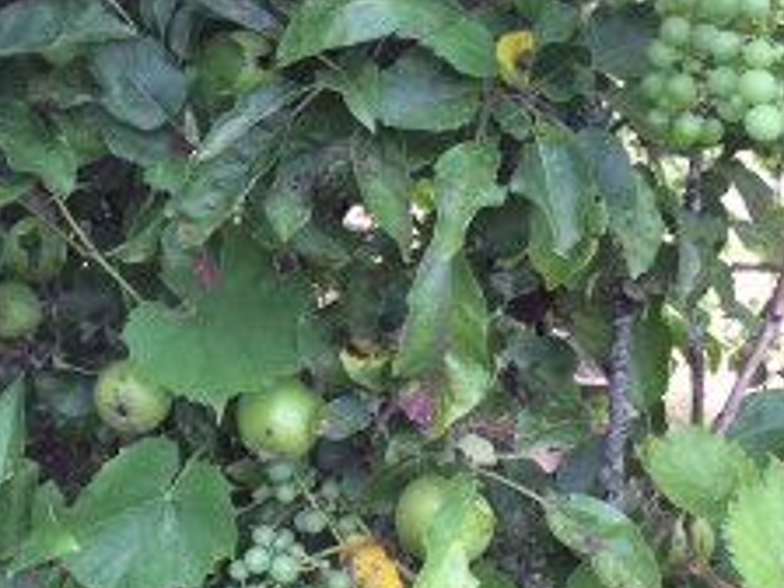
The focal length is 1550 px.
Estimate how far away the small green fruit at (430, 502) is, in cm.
118.1
